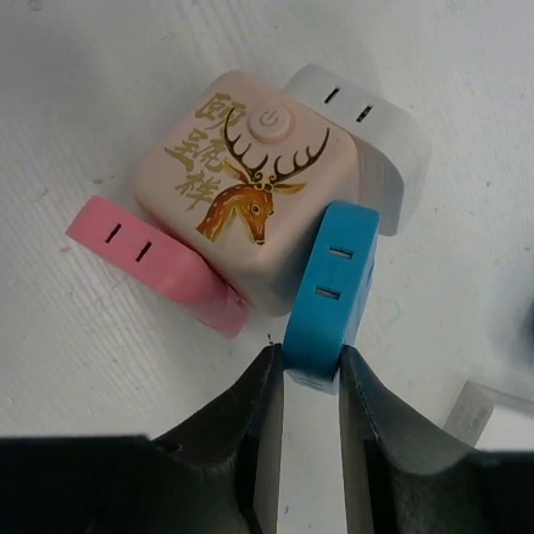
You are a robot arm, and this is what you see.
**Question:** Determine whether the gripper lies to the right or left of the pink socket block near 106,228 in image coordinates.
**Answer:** right

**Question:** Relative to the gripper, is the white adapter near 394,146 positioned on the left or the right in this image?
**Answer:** right

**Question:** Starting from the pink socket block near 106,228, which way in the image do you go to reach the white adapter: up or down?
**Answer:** up

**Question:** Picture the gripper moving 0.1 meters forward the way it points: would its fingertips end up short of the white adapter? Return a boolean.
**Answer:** false

